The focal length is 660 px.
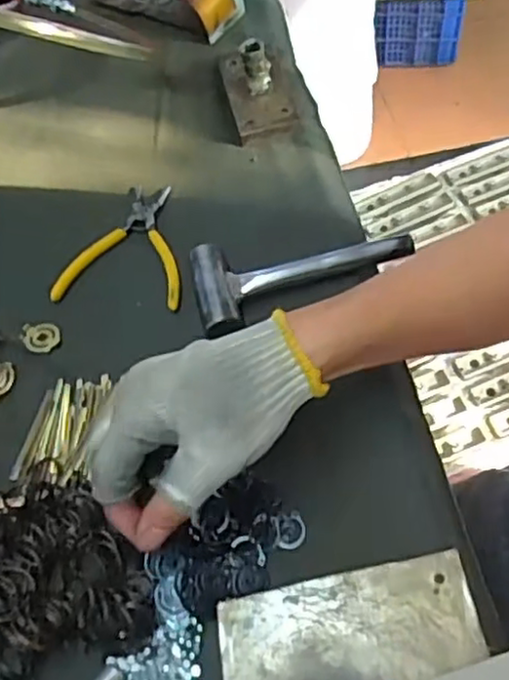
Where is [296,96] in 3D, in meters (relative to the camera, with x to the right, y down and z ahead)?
(0.044, -0.238, 0.636)

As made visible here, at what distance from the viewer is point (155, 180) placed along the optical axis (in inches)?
24.30

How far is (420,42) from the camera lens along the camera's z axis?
1744 millimetres

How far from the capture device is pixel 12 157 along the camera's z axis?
661 mm

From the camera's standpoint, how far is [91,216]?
0.606 m

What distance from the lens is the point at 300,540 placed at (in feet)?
1.430

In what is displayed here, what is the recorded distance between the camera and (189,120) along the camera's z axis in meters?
0.650

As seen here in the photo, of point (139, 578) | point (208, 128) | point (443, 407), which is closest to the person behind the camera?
point (139, 578)

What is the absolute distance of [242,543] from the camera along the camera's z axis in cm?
43.3

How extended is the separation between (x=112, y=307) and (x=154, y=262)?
5.1 cm

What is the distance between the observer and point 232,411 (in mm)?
361

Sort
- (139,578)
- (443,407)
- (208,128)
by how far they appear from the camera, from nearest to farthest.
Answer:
(139,578), (208,128), (443,407)

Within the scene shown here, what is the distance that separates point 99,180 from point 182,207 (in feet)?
0.308

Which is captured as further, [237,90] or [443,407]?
[443,407]

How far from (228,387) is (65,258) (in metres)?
0.279

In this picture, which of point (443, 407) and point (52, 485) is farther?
point (443, 407)

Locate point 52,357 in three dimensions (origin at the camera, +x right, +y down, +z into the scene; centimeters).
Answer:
(-15.5, 1.2, 53.8)

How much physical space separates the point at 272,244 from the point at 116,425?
0.233m

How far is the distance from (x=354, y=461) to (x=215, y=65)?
43.4cm

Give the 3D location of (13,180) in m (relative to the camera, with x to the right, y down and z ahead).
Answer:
(-0.224, -0.153, 0.650)

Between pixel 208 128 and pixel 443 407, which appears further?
pixel 443 407

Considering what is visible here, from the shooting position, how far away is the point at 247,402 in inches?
14.29

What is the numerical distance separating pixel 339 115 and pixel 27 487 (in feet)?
4.265
